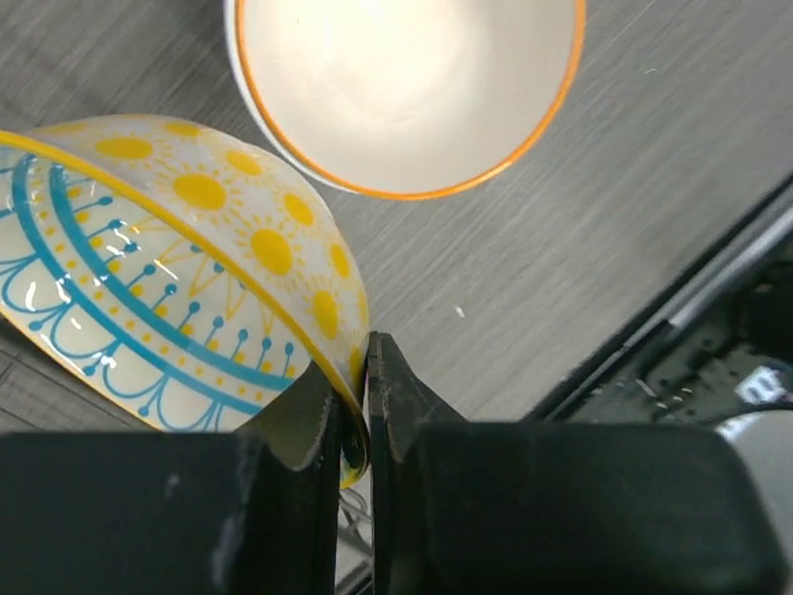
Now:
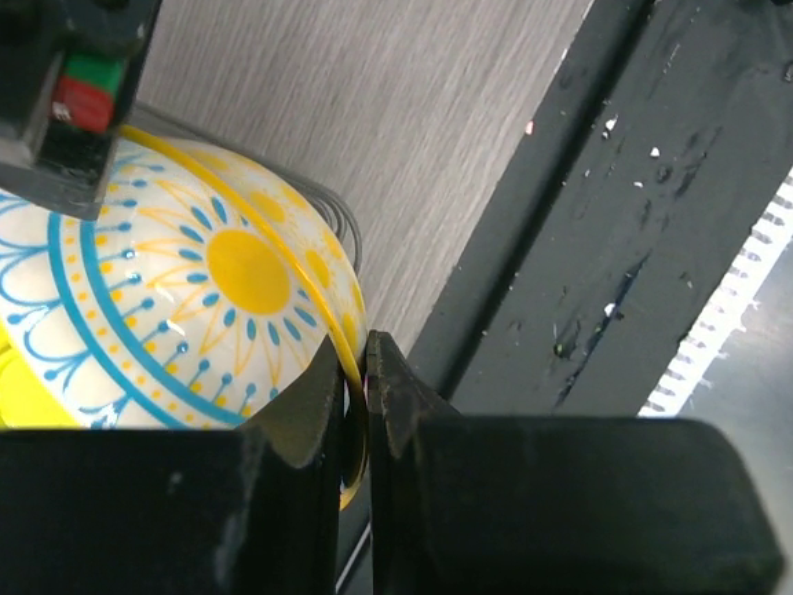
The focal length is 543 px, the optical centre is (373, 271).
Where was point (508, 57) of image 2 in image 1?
[492, 403]
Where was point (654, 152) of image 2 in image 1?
hidden
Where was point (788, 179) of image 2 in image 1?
hidden
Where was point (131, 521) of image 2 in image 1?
on the gripper
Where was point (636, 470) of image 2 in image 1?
on the gripper
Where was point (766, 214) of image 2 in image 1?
hidden
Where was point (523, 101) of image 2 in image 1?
hidden
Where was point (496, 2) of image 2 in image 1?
[498, 369]
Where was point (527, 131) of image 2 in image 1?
hidden
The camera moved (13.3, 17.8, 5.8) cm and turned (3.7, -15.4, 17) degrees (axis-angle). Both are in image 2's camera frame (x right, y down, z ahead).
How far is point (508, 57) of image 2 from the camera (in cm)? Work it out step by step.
Match in image 1: (492, 403)
Lens distortion: small
Corrected for the turn = (492, 403) rotated by (-3.7, 15.4, -17) degrees = (706, 388)
Disparity in y = 388 - 57 = 331 px
Pixels from centre = 388 - 271 = 117 px
Depth = (focal length * move down - pixels from centre * move ahead) / disparity = (543 * 17.8 - 117 * 5.8) / 331 = (9665.4 - 678.6) / 331 = 8986.8 / 331 = 27.2 cm
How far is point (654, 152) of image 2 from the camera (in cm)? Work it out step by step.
Match in image 1: hidden, so can't triangulate
Depth ~ 28.0 cm
